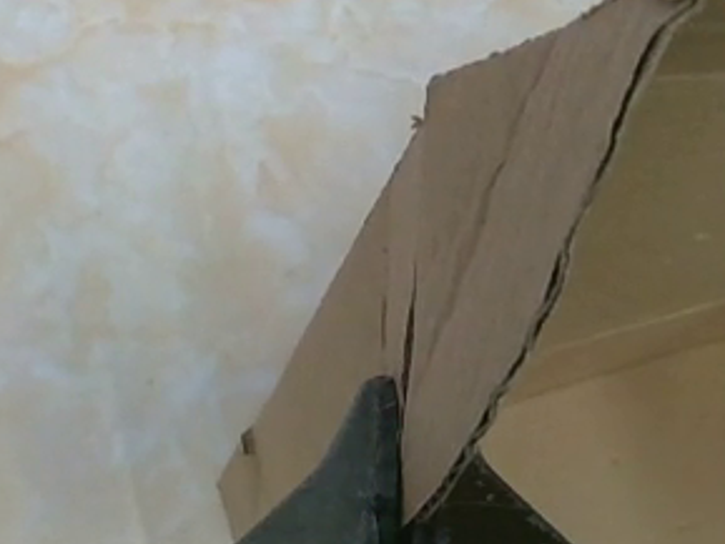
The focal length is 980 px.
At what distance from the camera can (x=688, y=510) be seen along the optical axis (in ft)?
1.194

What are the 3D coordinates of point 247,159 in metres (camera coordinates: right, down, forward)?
(-0.043, -0.043, 0.376)

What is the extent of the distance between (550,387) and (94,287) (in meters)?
0.167

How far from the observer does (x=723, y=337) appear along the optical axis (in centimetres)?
38.1

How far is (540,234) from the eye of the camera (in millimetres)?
95

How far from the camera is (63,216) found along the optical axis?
1.153ft

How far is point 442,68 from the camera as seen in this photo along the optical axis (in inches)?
16.23

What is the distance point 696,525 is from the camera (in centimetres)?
36.3

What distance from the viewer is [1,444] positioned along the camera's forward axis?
0.321 metres

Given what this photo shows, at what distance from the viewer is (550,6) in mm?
437

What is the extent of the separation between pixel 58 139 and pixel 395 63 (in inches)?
5.39

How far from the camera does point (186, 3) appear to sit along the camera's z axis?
0.392m

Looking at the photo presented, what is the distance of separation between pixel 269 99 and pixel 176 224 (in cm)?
6.5

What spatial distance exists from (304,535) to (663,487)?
1.003 ft

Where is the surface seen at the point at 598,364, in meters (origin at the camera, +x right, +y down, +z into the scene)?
(0.086, 0.034, 0.354)

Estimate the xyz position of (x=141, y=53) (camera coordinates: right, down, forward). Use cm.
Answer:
(-8.4, -8.3, 38.0)
